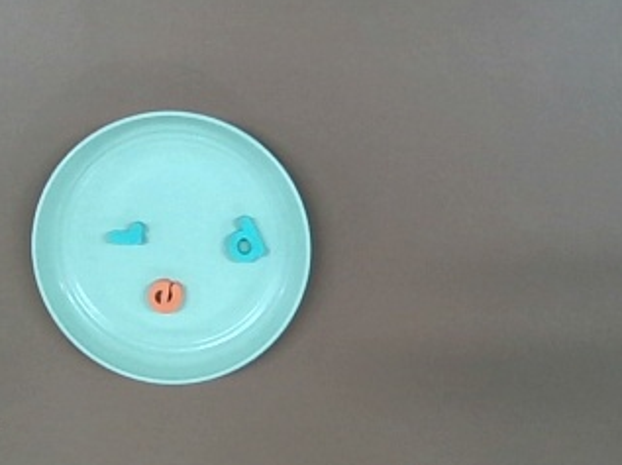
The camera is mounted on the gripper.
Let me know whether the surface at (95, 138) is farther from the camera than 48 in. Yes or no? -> no
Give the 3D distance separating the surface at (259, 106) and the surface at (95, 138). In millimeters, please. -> about 119 mm
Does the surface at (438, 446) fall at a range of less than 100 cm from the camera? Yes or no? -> yes
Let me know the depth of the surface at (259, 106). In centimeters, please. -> about 54 cm
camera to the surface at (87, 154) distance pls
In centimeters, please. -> about 52 cm
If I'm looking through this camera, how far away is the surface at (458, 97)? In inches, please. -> about 22 in
